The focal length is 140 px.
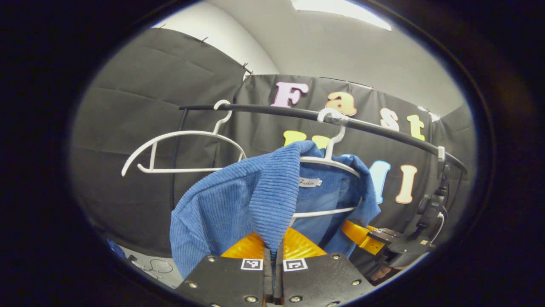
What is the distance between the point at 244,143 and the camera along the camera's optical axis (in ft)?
3.616

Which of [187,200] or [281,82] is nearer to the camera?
[187,200]

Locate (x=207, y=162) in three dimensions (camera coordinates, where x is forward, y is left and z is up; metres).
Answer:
(1.057, 0.542, -0.054)

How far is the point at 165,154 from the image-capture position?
2.550 ft

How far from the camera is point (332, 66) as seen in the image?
1.908 m

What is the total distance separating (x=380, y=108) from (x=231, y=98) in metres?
1.500

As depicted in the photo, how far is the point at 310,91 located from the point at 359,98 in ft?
1.559

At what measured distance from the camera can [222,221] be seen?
0.594ft

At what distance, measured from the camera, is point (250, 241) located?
100 mm

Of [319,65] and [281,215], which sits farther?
[319,65]

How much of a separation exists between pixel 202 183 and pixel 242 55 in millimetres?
2194

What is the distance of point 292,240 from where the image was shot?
0.102m

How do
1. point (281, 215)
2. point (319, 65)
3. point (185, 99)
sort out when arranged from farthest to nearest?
point (319, 65), point (185, 99), point (281, 215)

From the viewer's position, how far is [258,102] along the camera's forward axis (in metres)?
1.200

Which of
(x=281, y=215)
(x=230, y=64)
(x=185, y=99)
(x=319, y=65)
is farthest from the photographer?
(x=319, y=65)

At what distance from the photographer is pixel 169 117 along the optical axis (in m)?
0.757

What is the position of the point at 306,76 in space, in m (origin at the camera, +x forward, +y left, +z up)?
(1.122, -0.347, 0.909)

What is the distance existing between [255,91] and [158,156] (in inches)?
43.97

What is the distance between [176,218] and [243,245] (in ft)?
0.473

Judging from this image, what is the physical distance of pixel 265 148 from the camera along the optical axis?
1099 millimetres

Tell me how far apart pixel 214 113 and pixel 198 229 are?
3.903 ft

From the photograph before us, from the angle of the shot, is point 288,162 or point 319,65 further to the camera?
point 319,65

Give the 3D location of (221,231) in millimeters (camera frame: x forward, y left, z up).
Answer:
(183, 84, -140)
